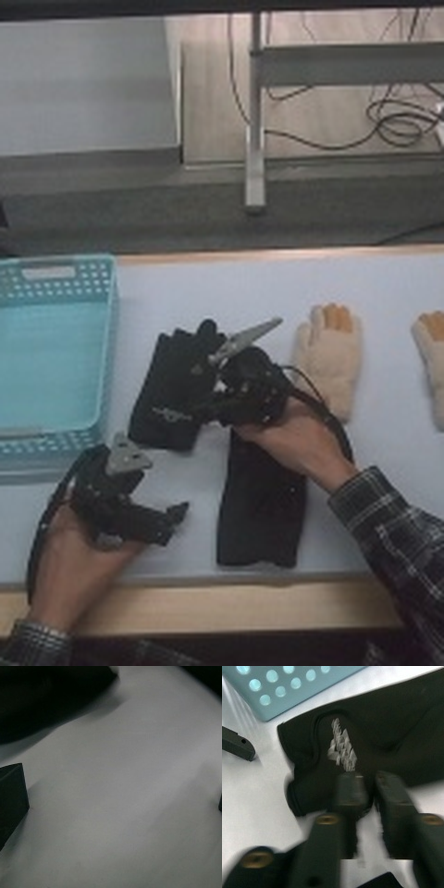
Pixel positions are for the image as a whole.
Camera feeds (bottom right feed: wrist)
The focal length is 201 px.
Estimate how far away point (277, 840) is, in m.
0.137
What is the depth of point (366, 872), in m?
0.119
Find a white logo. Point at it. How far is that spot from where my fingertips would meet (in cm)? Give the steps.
Where the fingertips would meet: at (365, 792), depth ≈ 11.2 cm
White logo: at (341, 749), depth ≈ 13.2 cm
Ahead = object depth - fingertip depth = 13.2 - 11.2 = 2.0 cm
Right of the fingertips ≈ -1.4 cm
Down from the fingertips ≈ -2.6 cm
Total distance = √(ahead² + right² + down²) = √(2.0² + (-1.4)² + (-2.6)²) = 3.6 cm
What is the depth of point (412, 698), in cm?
15.3
